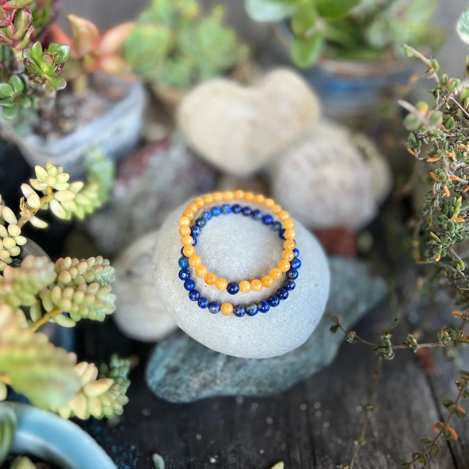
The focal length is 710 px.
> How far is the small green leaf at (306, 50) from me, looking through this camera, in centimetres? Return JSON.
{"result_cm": 52.4}
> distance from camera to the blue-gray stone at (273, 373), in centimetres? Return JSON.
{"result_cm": 45.5}
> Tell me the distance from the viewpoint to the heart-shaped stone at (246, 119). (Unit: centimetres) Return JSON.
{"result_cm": 54.0}
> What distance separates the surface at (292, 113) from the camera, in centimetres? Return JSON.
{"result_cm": 54.3}
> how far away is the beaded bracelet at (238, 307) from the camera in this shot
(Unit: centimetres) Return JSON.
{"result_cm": 40.6}
